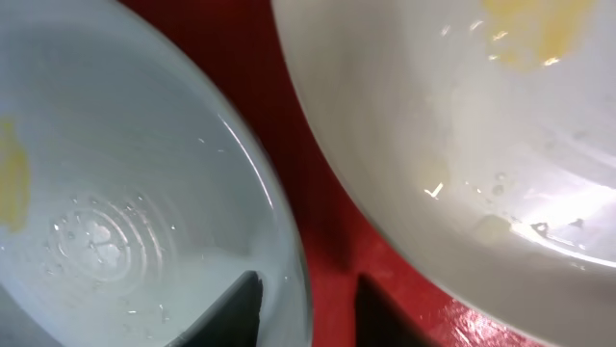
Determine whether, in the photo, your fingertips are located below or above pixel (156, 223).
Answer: below
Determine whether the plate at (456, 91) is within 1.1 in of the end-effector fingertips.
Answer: nope
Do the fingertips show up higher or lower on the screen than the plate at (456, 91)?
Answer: lower
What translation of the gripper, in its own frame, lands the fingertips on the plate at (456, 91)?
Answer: right 1.5 in, then up 2.2 in, then forward 0.4 in
